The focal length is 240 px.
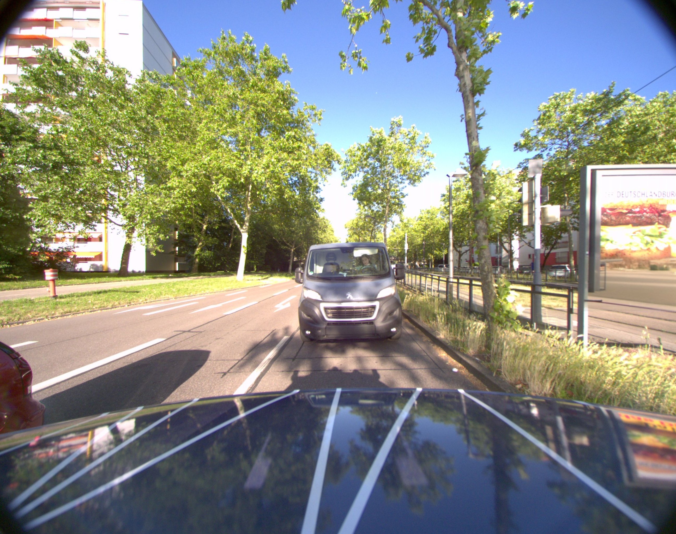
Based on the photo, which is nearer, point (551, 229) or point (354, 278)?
point (354, 278)

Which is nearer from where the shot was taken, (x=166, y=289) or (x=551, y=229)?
(x=551, y=229)

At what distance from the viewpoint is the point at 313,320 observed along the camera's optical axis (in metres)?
4.16

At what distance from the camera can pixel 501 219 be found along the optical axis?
4178 mm

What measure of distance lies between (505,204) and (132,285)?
20.8 metres

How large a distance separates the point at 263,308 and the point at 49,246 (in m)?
15.6

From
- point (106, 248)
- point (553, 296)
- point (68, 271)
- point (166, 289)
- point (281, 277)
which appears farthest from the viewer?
point (106, 248)

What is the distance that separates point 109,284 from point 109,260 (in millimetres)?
24579

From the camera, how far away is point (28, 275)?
1412cm

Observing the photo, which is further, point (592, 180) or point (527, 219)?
point (527, 219)

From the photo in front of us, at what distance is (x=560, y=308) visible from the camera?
3670 mm

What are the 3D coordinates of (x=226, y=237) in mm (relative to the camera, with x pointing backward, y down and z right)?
(-38520, -5265, -18288)

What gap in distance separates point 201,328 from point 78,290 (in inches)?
491

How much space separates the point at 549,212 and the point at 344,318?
530 centimetres

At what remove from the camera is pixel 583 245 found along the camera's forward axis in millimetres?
3250

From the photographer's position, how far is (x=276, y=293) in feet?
53.8

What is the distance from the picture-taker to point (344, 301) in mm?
4243

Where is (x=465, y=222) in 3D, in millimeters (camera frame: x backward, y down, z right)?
(-29621, -5941, 15715)

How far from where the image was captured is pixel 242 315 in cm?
888

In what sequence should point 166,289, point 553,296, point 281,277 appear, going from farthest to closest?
point 281,277 → point 166,289 → point 553,296

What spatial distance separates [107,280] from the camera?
17946 mm

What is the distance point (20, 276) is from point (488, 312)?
77.2 feet

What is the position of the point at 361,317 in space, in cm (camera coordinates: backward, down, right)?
(-413, 83, 38)
